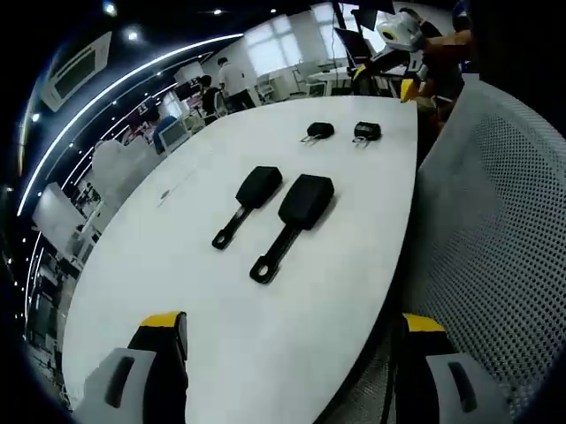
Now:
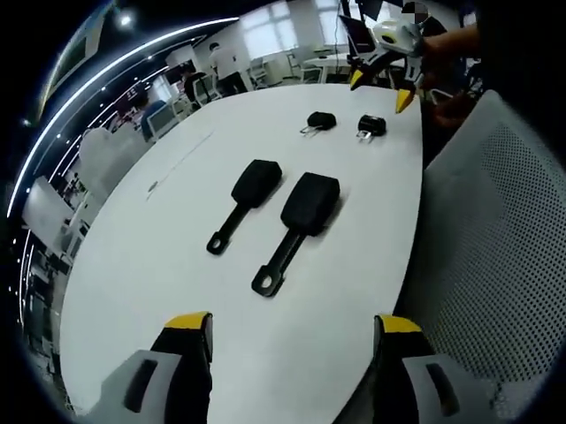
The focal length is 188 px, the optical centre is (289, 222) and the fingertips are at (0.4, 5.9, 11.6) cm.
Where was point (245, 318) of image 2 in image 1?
[242, 304]
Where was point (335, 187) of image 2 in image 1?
[329, 186]
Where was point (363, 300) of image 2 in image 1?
[355, 288]
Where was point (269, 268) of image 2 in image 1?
[266, 259]
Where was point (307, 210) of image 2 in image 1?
[303, 206]
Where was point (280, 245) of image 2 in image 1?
[278, 238]
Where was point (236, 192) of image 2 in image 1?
[240, 194]
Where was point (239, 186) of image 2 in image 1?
[242, 190]
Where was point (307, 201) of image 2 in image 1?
[302, 199]
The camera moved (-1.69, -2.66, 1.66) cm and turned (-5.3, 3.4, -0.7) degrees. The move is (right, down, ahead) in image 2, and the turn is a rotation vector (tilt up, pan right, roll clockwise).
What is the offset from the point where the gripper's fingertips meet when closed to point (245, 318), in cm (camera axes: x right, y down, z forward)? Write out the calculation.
In image 1: (242, 304)
Lens distortion: too large to triangulate
Depth ≈ 17.2 cm
Right of the camera ≈ -4.6 cm
Down from the camera ≈ 9.9 cm
From the fingertips = (right, down, depth) - fingertips = (-4.6, 9.9, 17.2) - (0.4, 5.9, 11.6) = (-5.0, 4.0, 5.6) cm
Would closing now pinch that exact spot? no
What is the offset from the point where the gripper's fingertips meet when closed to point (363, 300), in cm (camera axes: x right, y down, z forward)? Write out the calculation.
In image 1: (355, 288)
Lens distortion: too large to triangulate
Depth ≈ 15.7 cm
Right of the camera ≈ 7.0 cm
Down from the camera ≈ 7.4 cm
From the fingertips = (right, down, depth) - fingertips = (7.0, 7.4, 15.7) - (0.4, 5.9, 11.6) = (6.6, 1.5, 4.1) cm
Would closing now pinch that exact spot? no
